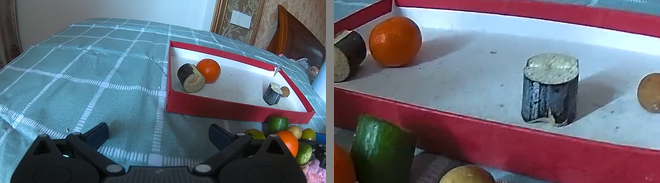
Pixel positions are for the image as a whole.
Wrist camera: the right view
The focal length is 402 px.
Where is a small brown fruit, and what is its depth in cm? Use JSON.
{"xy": [658, 93], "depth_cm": 24.0}
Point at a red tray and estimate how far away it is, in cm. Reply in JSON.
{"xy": [483, 142], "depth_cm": 19.6}
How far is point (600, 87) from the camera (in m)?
0.280
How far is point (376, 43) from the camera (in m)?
0.292
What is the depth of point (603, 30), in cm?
33.3
